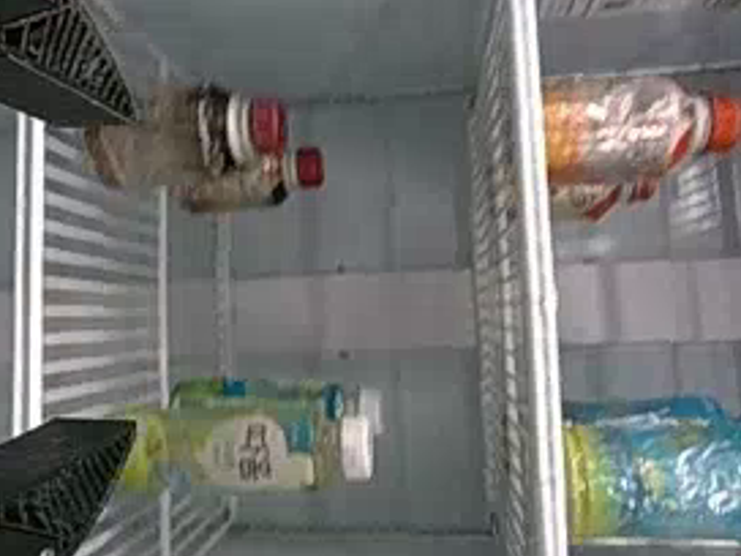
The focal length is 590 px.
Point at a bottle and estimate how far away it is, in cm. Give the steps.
Location: (630, 126)
Edge pixels: (642, 77), (645, 175)
Size in pixels = sqrt((645 - 642)**2 + (175 - 77)**2) = 98 px
Physical size ~ 5.8 cm
Depth = focal length * physical size / size in pixels = 590 * 5.8 / 98 = 34.9 cm
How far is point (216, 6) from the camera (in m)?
0.45
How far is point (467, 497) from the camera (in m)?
0.62
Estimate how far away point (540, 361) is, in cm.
29.9
